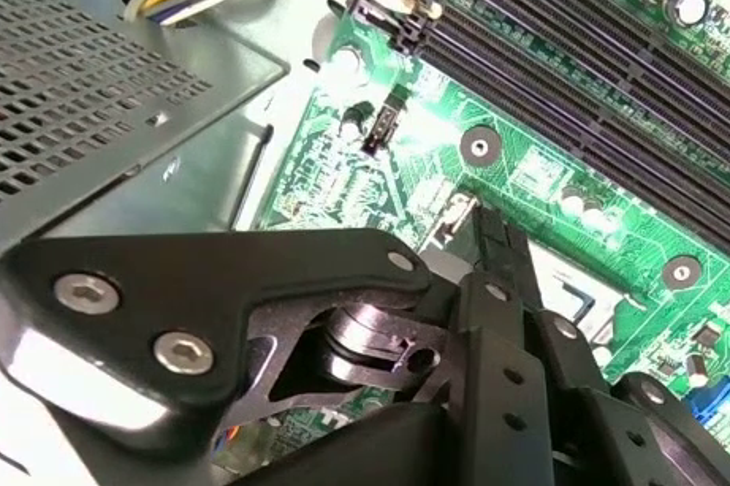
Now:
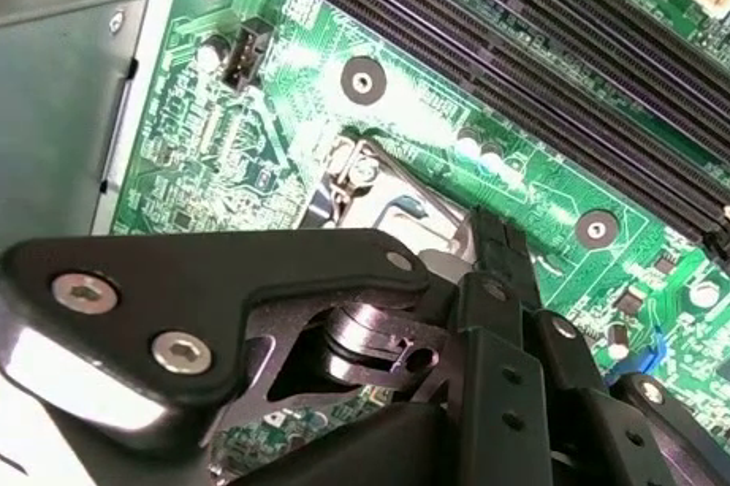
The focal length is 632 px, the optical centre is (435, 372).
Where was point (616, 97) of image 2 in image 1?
[706, 159]
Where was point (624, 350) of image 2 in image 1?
[704, 379]
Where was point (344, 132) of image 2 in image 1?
[459, 189]
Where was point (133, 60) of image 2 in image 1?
[269, 126]
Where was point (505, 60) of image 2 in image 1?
[611, 130]
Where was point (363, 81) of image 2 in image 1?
[480, 146]
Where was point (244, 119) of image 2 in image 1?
[370, 178]
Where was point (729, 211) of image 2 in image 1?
out of view
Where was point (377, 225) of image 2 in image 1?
hidden
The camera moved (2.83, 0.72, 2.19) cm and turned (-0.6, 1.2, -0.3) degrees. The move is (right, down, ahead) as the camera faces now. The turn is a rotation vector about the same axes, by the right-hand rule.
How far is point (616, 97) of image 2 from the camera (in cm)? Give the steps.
Match in image 1: (706, 159)
Lens distortion: small
Corrected for the turn = (706, 159) rotated by (0.6, -1.2, 0.3) degrees = (693, 155)
Disparity in x = 693 - 616 = 77 px
Pixels from centre = 693 - 435 = 258 px
Depth = (focal length * move right - pixels from centre * move ahead) / disparity = (632 * 2.83 - 258 * 2.19) / 77 = (1788.56 - 565.02) / 77 = 1223.54 / 77 = 15.9 cm
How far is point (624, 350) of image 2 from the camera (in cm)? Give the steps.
Match in image 1: (704, 379)
Lens distortion: small
Corrected for the turn = (704, 379) rotated by (0.6, -1.2, 0.3) degrees = (688, 374)
Disparity in x = 688 - 624 = 64 px
Pixels from centre = 688 - 435 = 253 px
Depth = (focal length * move right - pixels from centre * move ahead) / disparity = (632 * 2.83 - 253 * 2.19) / 64 = (1788.56 - 554.07) / 64 = 1234.49 / 64 = 19.3 cm
